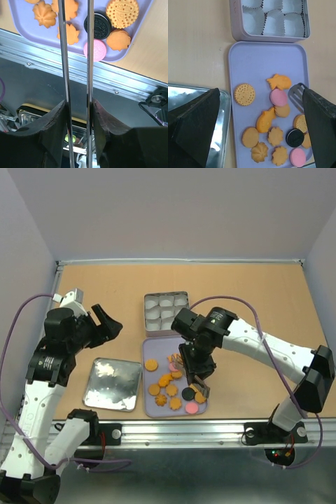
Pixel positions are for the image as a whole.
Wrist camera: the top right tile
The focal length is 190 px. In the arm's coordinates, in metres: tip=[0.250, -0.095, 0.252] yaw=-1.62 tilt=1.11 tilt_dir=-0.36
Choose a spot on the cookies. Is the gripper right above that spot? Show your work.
Cookies: pixel (266, 119)
Where the gripper would land: (196, 95)
Offset right in the image ≈ 0.150 m
Offset up in the image ≈ -0.054 m
Image right, in the arm's axes = (cos(yaw), sin(yaw)) = (cos(-1.62), sin(-1.62)) = (-0.049, -0.999)
Image up, in the arm's axes = (-sin(yaw), cos(yaw)) = (0.999, -0.049)
Move = offset right × image right + offset up × image up = 0.150 × (-0.049, -0.999) + (-0.054) × (0.999, -0.049) = (-0.061, -0.147) m
Goal = tip + move = (0.250, -0.095) + (-0.061, -0.147) = (0.189, -0.242) m
Distance to move = √((-0.061)² + (-0.147)²) = 0.159 m
Lined up (within 0.02 m)? 0.159 ≥ 0.02, so no
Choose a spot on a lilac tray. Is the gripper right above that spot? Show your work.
Lilac tray: pixel (257, 57)
Where the gripper would land: (196, 95)
Offset right in the image ≈ 0.133 m
Offset up in the image ≈ 0.089 m
Image right, in the arm's axes = (cos(yaw), sin(yaw)) = (cos(-1.62), sin(-1.62)) = (-0.049, -0.999)
Image up, in the arm's axes = (-sin(yaw), cos(yaw)) = (0.999, -0.049)
Move = offset right × image right + offset up × image up = 0.133 × (-0.049, -0.999) + 0.089 × (0.999, -0.049) = (0.082, -0.137) m
Goal = tip + move = (0.250, -0.095) + (0.082, -0.137) = (0.332, -0.232) m
Distance to move = √(0.082² + (-0.137)²) = 0.160 m
Lined up (within 0.02 m)? 0.160 ≥ 0.02, so no
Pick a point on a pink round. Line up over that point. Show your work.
Pink round: pixel (279, 96)
Where the gripper would land: (196, 95)
Offset right in the image ≈ 0.185 m
Offset up in the image ≈ -0.004 m
Image right, in the arm's axes = (cos(yaw), sin(yaw)) = (cos(-1.62), sin(-1.62)) = (-0.049, -0.999)
Image up, in the arm's axes = (-sin(yaw), cos(yaw)) = (0.999, -0.049)
Move = offset right × image right + offset up × image up = 0.185 × (-0.049, -0.999) + (-0.004) × (0.999, -0.049) = (-0.013, -0.185) m
Goal = tip + move = (0.250, -0.095) + (-0.013, -0.185) = (0.237, -0.280) m
Distance to move = √((-0.013)² + (-0.185)²) = 0.185 m
Lined up to begin with (within 0.02 m)? 0.185 ≥ 0.02, so no
